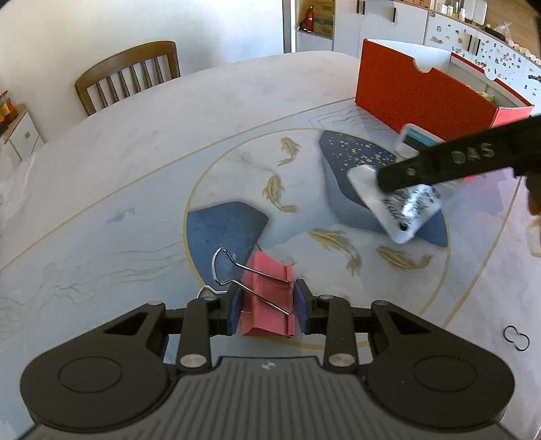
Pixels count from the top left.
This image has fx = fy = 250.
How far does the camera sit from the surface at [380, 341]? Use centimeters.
It's about 7.3 cm away.
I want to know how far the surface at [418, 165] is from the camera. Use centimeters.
The surface at [418, 165] sits about 11.5 cm away.
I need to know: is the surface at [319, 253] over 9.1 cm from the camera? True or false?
True
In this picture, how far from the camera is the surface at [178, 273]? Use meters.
Approximately 0.187 m.
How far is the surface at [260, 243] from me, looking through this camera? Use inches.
Its depth is about 7.9 in.
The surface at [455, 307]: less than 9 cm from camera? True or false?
False
